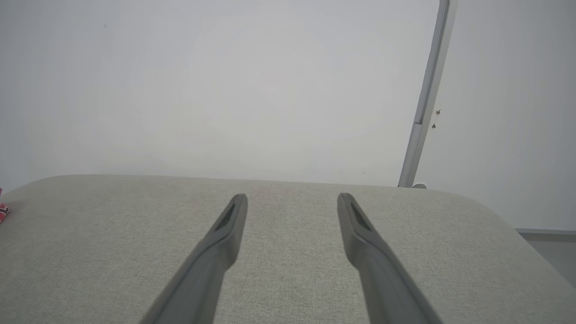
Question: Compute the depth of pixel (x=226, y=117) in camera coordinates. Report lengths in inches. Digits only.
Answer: 23.7

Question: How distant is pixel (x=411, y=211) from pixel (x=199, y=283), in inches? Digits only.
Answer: 15.8

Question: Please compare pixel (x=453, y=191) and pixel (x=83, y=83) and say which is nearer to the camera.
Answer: pixel (x=83, y=83)

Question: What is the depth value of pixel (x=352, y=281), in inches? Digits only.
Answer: 10.3

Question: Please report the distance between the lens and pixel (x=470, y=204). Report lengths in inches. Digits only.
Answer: 16.4

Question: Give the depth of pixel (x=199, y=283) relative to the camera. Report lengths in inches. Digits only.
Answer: 2.7

